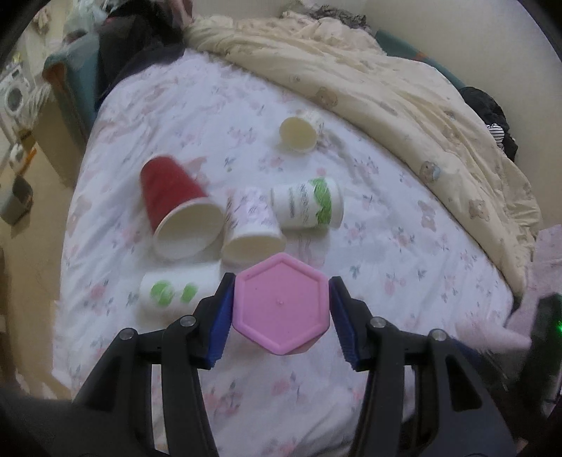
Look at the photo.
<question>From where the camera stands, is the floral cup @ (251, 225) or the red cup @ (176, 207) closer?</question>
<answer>red cup</answer>
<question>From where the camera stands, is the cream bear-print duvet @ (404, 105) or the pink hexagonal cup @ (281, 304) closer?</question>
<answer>pink hexagonal cup</answer>
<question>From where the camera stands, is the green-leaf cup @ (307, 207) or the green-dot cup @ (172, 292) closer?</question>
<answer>green-dot cup</answer>
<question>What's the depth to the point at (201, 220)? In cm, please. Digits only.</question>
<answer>22.0</answer>
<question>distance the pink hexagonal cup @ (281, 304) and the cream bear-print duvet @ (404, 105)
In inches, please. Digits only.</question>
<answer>24.2</answer>
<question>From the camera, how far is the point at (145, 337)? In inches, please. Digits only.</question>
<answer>2.7</answer>
